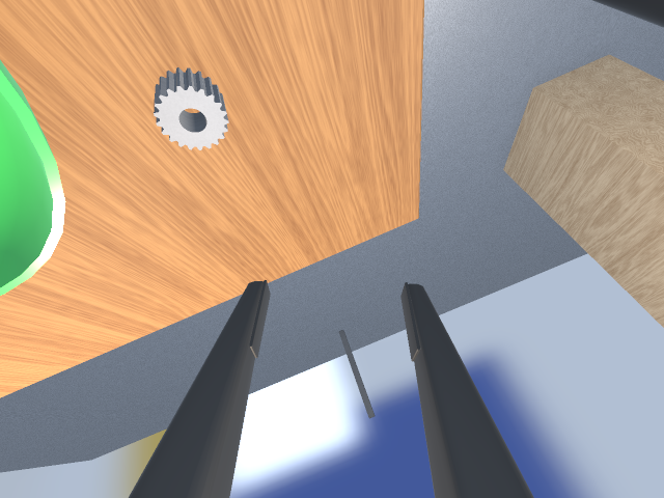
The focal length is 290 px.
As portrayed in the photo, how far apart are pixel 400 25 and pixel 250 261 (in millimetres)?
188

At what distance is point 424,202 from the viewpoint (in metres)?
1.764

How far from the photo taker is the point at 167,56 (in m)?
0.117

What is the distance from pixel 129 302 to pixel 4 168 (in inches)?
5.94

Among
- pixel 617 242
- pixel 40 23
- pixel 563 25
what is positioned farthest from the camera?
pixel 617 242

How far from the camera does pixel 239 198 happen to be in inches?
7.32

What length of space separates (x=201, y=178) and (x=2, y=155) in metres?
0.076

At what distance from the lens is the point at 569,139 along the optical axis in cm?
124.5

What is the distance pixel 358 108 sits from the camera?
0.162 metres

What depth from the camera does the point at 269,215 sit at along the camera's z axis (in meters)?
0.206

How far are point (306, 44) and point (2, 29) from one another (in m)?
0.106

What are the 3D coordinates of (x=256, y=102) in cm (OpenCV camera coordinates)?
(-3.7, -7.3, 14.2)

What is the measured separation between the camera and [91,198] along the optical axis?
154 mm

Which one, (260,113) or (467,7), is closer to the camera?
(260,113)

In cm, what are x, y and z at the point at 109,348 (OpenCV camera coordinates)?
(-21.7, 9.7, 28.0)

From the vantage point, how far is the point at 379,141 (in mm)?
186

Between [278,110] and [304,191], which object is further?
[304,191]

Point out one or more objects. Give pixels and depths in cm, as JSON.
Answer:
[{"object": "gear", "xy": [190, 97], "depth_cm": 11.6}]
